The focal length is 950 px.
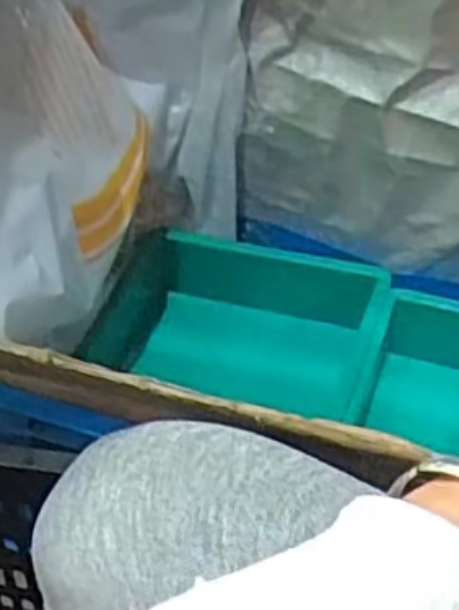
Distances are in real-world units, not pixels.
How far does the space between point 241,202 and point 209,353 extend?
176mm

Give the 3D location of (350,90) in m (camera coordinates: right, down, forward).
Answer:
(0.114, -0.203, 0.990)

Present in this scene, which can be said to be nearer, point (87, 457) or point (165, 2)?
point (87, 457)

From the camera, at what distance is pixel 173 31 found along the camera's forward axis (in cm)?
96.0

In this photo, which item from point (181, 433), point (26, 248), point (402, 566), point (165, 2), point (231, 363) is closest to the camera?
point (402, 566)

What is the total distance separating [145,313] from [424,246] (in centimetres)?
29.9

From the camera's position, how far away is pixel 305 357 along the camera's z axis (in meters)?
1.03

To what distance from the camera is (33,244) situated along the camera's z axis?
2.677 feet

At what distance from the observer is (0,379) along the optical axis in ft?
2.30

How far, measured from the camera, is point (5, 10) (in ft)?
2.64

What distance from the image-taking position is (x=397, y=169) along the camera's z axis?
1009 mm

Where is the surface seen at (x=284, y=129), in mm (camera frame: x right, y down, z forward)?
(53, -176, 1032)

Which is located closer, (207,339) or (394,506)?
(394,506)

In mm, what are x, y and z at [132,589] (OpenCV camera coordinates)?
(-38, 114, 370)

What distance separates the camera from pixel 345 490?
15.59 inches

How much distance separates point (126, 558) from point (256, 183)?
0.75 m

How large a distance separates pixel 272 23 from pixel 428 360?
364mm

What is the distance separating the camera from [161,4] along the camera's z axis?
3.082ft

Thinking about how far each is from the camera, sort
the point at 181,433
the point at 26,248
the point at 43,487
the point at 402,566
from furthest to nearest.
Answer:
the point at 26,248
the point at 43,487
the point at 181,433
the point at 402,566

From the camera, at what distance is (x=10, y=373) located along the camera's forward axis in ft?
2.28

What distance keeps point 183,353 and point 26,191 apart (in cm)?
29.6

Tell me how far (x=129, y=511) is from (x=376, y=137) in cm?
69.0

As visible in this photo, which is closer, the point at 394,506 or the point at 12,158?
the point at 394,506
